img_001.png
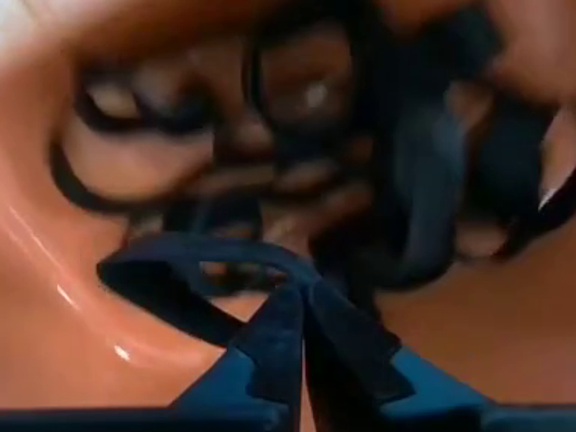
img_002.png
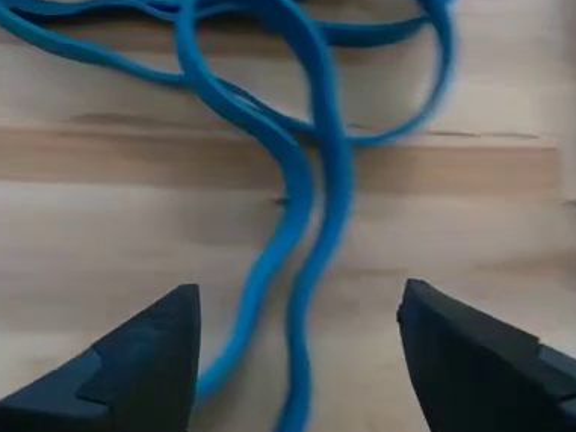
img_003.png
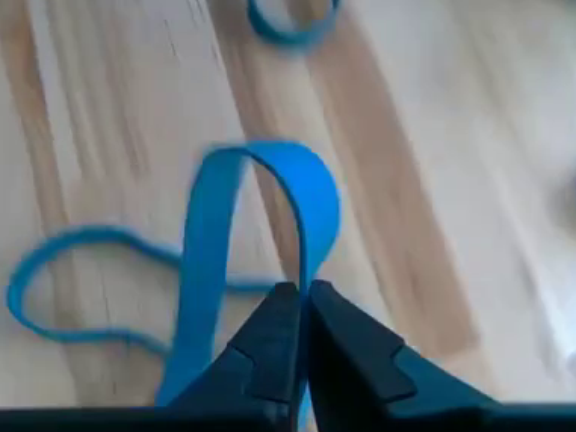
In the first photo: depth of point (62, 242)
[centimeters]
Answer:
Close to 22.0 centimetres.
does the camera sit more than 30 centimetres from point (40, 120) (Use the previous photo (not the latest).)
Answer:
No
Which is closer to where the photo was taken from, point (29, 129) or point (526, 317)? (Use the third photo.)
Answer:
Point (29, 129) is closer.
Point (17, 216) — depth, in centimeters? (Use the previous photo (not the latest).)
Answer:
14.0 centimetres from the camera.
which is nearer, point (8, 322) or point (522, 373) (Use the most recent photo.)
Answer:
Point (8, 322).
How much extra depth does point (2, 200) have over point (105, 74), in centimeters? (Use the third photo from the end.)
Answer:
Looks like 3.1 centimetres.
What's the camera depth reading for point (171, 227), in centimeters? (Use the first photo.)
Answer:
About 21.0 centimetres.
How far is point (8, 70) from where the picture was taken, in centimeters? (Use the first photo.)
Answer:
I'd estimate 18.2 centimetres.
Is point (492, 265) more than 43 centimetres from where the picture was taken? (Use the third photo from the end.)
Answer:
No
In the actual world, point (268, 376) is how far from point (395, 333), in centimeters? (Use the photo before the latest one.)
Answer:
~4.1 centimetres
